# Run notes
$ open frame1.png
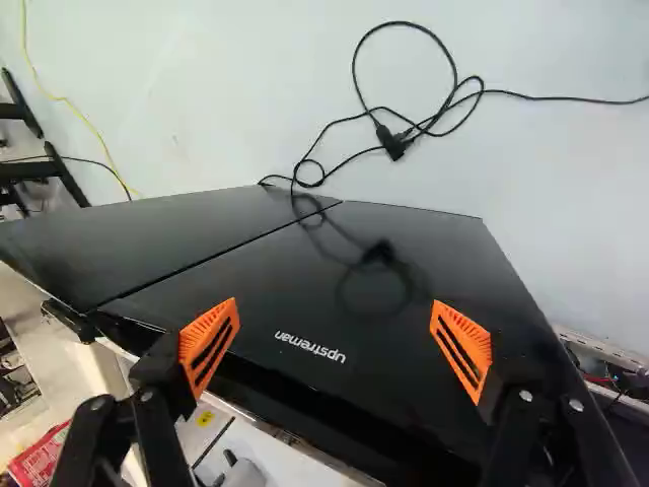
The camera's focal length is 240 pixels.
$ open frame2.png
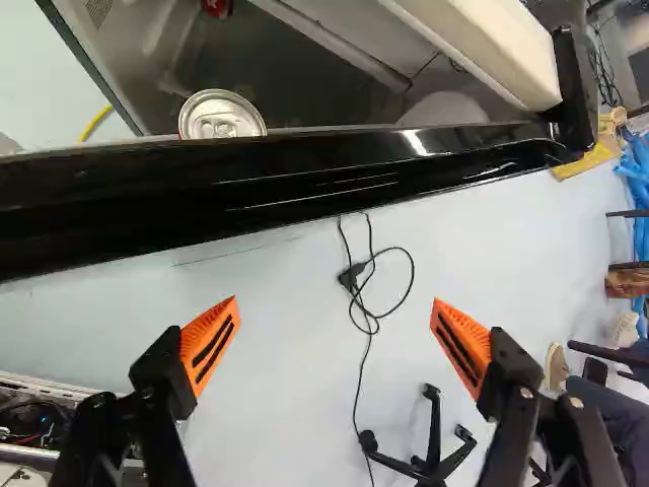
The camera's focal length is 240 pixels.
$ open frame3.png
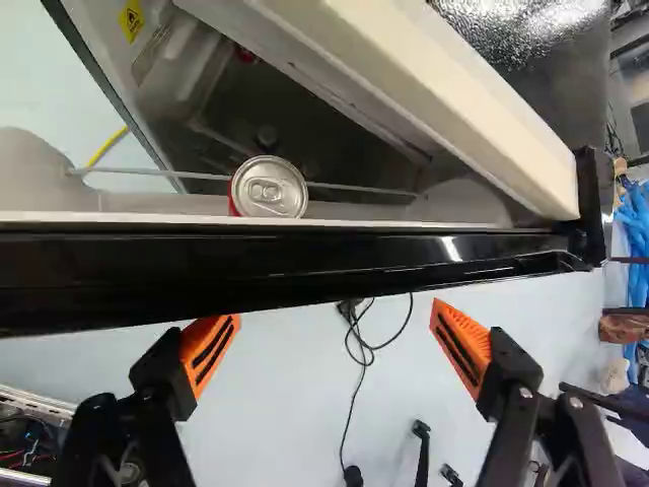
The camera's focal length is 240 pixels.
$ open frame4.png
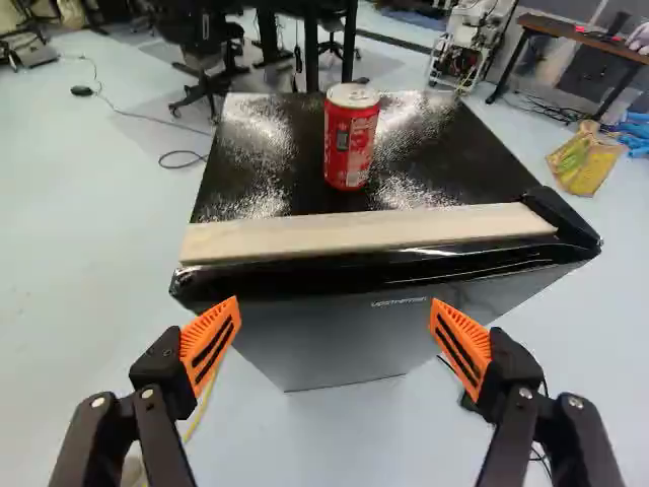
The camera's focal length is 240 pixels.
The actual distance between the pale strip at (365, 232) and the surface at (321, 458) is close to 0.84 meters.
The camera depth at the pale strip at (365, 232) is 0.28 meters.
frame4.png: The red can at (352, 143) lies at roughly 0.26 meters from the camera.
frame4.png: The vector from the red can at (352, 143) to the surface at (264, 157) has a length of 0.16 meters.
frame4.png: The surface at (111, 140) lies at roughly 1.70 meters from the camera.
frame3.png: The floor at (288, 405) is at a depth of 0.90 meters.
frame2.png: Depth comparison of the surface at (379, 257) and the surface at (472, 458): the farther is the surface at (472, 458).
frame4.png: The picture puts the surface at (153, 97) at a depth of 2.11 meters.
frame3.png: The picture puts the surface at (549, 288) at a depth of 1.62 meters.
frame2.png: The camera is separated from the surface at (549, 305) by 1.58 meters.
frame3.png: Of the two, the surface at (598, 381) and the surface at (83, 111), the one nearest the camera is the surface at (83, 111).
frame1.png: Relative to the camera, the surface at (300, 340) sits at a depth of 0.22 meters.
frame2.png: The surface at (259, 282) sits 0.86 meters from the camera.
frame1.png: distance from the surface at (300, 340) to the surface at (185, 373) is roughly 0.11 meters
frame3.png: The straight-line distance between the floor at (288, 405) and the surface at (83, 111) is 1.14 meters.
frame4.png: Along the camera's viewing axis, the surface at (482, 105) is 2.39 meters out.
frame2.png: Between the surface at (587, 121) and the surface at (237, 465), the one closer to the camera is the surface at (587, 121).
